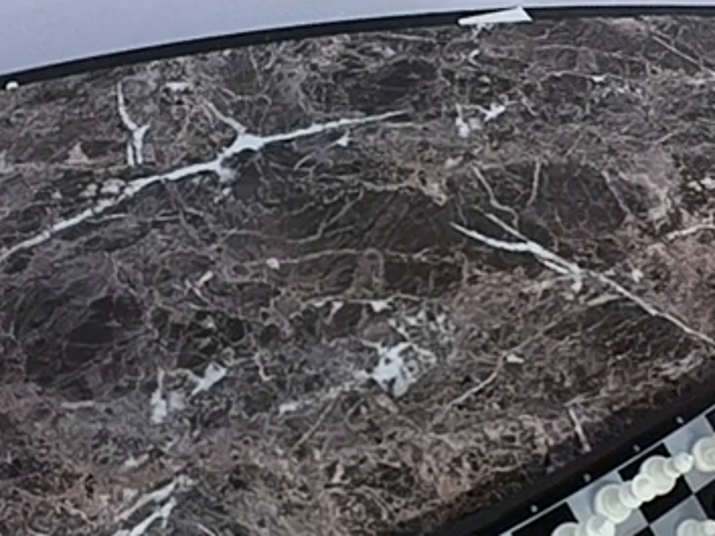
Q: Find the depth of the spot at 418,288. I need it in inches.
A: About 14.6 in
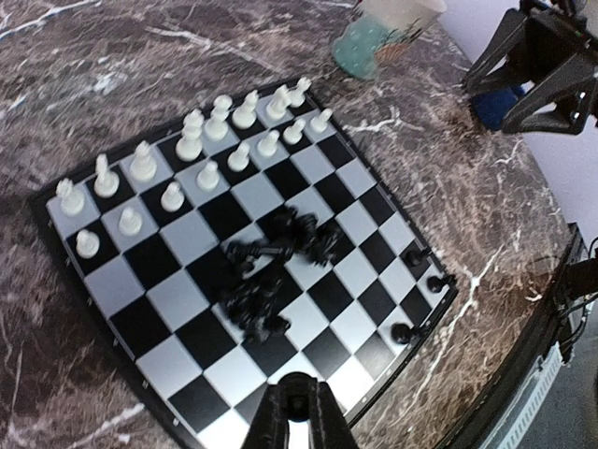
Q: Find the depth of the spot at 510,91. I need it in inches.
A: About 15.7 in
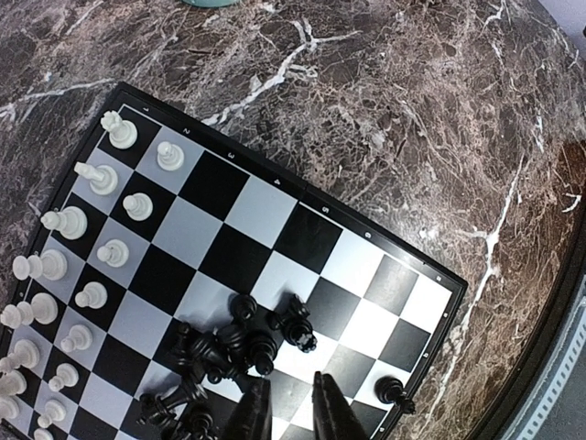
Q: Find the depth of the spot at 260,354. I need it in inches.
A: About 6.4 in
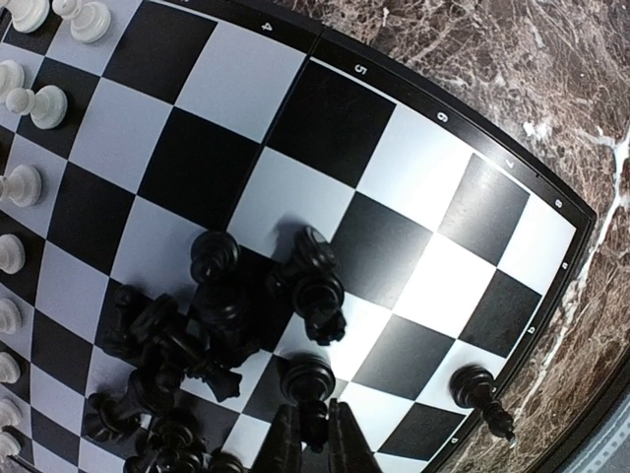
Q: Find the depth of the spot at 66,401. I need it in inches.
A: About 4.6 in
